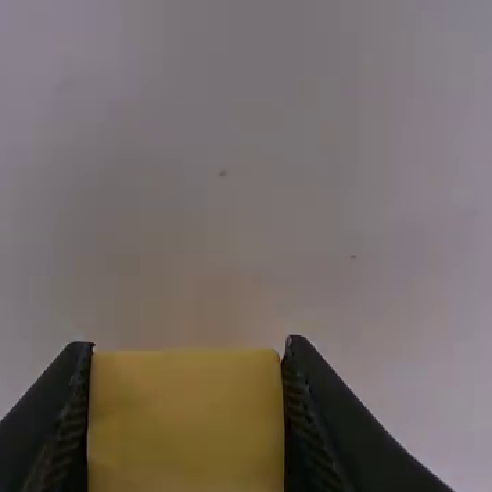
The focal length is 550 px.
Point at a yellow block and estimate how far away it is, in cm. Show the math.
Pixel: (186, 422)
Opposite edges: (89, 423), (282, 423)
Size in pixels = 282 − 89 = 193 px
True size ≈ 3.0 cm
Distance from the camera = focal length × true size / size in pixels = 550 × 3.0 / 193 = 8.5 cm
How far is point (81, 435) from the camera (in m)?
0.081
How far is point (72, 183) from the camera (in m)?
0.111
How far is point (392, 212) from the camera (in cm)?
11.2
